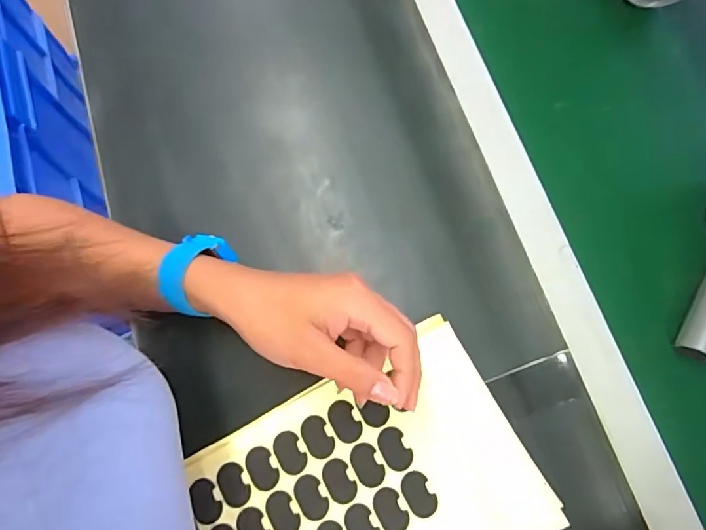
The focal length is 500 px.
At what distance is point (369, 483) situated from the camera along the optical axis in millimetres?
354

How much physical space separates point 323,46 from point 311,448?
0.330m

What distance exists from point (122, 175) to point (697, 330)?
447 millimetres

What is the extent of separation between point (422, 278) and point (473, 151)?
0.112m

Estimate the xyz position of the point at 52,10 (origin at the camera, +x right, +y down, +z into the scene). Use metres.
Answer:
(-0.670, -0.569, 1.076)

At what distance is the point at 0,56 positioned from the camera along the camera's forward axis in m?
0.546

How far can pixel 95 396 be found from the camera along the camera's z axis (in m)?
0.226

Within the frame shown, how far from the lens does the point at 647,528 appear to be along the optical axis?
34.4 cm

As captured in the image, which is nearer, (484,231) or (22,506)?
(22,506)

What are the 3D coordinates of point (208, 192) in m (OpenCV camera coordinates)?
(-0.121, -0.062, 0.417)

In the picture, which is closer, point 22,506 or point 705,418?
point 22,506

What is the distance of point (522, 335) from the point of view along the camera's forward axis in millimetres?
365

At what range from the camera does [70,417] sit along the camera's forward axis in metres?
0.214

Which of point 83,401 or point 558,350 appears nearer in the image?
point 83,401

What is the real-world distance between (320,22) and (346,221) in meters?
0.186

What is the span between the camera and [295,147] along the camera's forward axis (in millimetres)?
416

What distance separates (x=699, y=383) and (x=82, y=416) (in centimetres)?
45.3

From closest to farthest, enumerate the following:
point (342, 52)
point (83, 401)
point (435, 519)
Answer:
point (83, 401) < point (435, 519) < point (342, 52)

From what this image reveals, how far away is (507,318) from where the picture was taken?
366mm

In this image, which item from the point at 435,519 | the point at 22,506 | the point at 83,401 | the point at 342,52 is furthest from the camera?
the point at 342,52

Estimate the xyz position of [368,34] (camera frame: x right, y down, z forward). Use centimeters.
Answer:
(1.4, -20.2, 42.2)

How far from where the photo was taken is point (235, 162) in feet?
1.378

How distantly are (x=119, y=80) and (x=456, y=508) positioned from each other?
0.434 m
